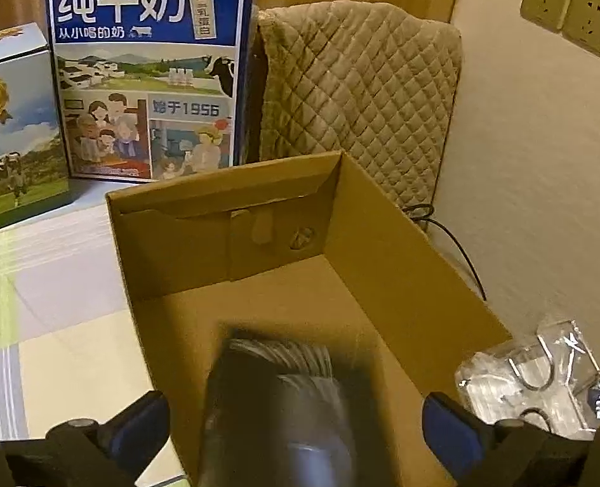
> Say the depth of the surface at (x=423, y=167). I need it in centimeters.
The surface at (x=423, y=167) sits about 88.4 centimeters away.
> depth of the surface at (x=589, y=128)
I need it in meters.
It's 0.613 meters away.
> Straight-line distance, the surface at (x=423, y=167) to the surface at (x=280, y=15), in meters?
About 0.429 meters.
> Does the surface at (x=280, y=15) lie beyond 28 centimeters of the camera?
Yes.
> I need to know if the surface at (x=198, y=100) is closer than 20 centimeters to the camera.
No.
